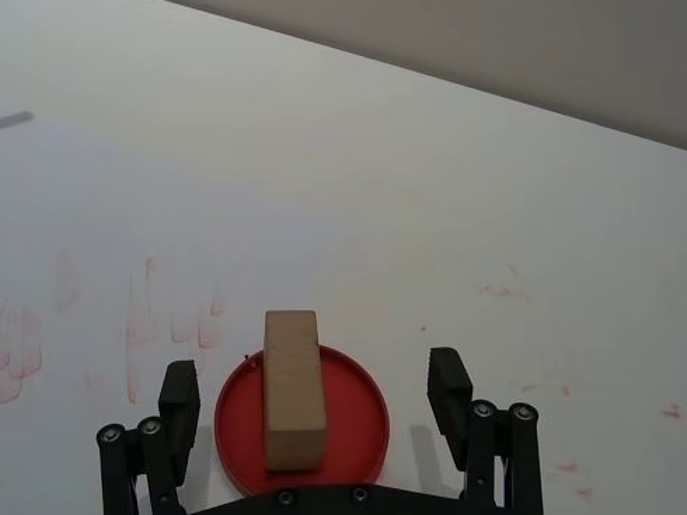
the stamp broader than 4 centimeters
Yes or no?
no
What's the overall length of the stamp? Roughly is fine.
Based on the photo, the length of the stamp is estimated at 5 centimeters.
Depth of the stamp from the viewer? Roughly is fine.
The z-distance from the camera to the stamp is 18 centimeters.
